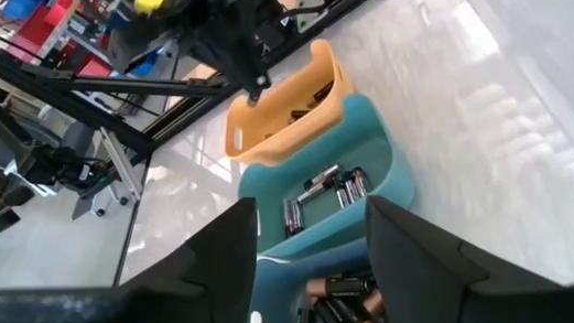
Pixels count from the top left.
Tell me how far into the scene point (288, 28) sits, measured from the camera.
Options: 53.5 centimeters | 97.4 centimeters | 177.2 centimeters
53.5 centimeters
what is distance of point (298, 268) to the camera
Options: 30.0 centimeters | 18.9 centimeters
30.0 centimeters
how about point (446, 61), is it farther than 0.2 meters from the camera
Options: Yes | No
Yes
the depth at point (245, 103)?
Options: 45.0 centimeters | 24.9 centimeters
45.0 centimeters
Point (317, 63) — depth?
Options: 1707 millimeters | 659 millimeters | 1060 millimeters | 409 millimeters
409 millimeters
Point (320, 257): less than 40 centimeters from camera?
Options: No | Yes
Yes
